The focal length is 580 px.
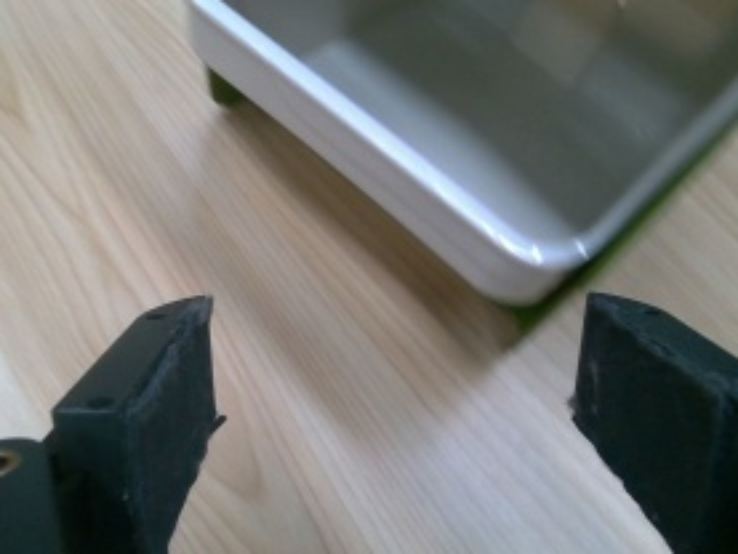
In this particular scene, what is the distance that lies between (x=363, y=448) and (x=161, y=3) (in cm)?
20.2

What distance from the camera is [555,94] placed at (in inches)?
10.34

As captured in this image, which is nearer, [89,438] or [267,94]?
[89,438]

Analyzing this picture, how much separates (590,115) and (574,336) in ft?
0.371

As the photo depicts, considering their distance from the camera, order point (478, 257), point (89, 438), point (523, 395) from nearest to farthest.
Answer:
point (89, 438) → point (478, 257) → point (523, 395)

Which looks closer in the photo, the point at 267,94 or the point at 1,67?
the point at 267,94

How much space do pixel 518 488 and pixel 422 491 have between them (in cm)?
2.9

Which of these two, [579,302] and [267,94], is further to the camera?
[579,302]

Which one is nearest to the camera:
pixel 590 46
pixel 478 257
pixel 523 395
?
pixel 478 257

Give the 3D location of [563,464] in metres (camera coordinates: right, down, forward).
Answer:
(0.059, 0.057, 0.176)

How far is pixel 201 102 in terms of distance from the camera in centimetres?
21.9

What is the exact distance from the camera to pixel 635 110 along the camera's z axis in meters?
0.269

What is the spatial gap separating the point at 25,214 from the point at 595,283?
196 mm

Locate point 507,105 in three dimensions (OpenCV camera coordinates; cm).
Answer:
(5.9, -7.4, 25.2)

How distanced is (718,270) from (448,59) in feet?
0.462

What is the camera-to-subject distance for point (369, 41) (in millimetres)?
254

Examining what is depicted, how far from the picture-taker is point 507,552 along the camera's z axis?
0.521 ft

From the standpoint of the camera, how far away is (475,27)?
27.5cm

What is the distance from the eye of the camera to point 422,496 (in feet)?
0.531

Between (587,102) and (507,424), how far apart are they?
0.526 feet

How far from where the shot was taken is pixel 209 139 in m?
0.211

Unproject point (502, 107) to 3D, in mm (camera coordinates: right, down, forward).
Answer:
(56, -72, 251)

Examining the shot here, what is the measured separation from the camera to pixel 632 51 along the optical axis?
11.09 inches
